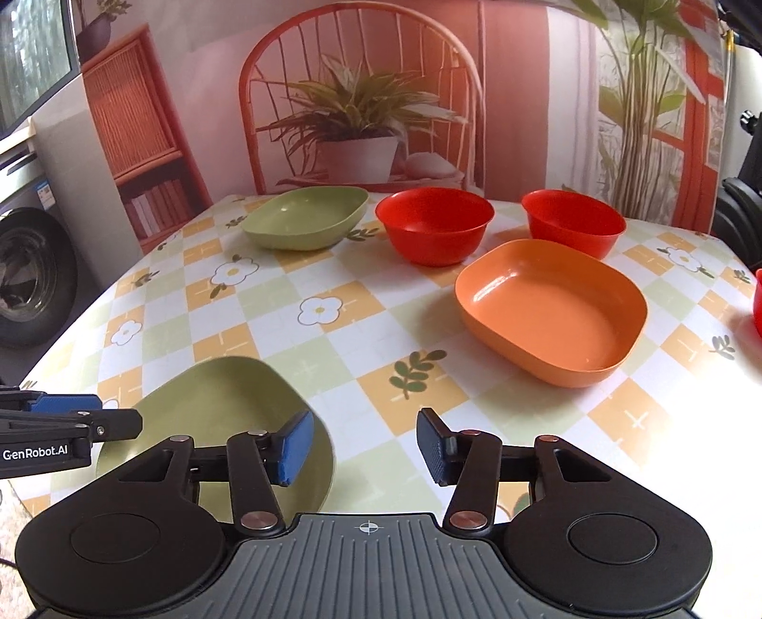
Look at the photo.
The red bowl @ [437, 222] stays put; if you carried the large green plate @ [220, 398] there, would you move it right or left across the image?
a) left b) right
b
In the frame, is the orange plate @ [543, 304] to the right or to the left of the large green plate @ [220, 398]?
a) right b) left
a
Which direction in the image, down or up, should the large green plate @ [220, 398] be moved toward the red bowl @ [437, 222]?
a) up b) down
a
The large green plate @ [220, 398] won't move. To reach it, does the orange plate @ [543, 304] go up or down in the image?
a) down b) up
a
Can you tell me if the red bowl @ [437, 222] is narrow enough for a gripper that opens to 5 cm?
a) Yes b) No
b
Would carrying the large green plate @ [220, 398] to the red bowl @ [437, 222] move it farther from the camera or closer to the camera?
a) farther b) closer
a
